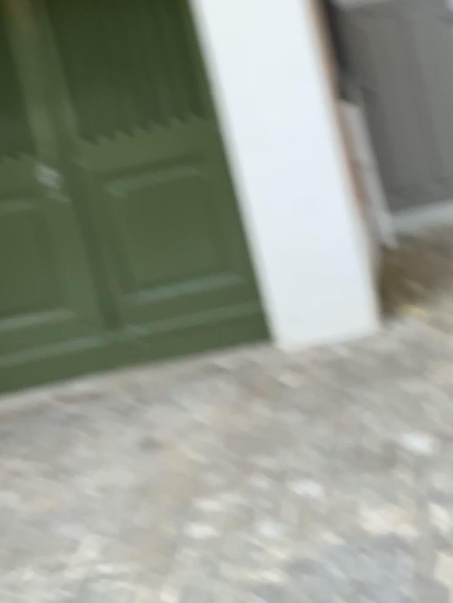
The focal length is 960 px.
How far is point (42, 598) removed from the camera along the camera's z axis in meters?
2.70

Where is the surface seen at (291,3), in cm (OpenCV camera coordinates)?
(27, -123, 385)

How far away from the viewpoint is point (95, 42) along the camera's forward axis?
4.19 meters

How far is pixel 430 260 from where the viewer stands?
4.57 meters

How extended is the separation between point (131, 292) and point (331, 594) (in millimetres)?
2307

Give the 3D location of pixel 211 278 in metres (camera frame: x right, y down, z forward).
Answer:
(-0.07, -0.10, 4.35)

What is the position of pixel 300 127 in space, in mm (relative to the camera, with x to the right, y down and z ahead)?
(308, -724, 3955)

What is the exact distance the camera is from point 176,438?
11.3 ft

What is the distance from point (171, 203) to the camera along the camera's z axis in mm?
4310

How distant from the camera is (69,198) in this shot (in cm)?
437

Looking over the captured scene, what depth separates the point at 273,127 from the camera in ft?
13.0

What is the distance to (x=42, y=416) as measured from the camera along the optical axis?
405cm

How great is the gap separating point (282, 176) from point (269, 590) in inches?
78.6

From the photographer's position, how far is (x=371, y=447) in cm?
295
